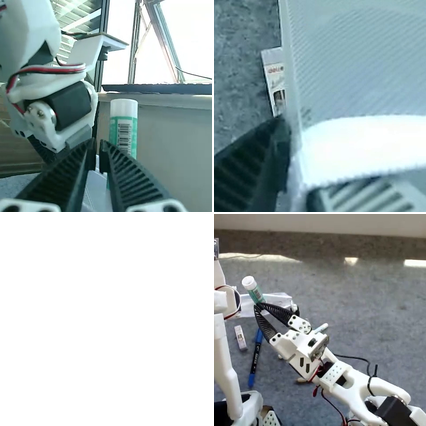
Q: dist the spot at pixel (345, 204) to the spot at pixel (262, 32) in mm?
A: 191 mm
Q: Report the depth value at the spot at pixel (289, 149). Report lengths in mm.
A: Its depth is about 124 mm.
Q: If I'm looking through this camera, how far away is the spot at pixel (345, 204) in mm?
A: 100 mm or so.
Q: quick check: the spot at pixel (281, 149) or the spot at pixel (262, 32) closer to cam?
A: Closer: the spot at pixel (281, 149)
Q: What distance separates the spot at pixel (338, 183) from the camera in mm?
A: 107 mm or so.
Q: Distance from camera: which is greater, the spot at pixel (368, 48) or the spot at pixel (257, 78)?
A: The spot at pixel (257, 78), it's more distant.
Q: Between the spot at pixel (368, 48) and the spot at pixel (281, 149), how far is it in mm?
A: 111 mm or so.
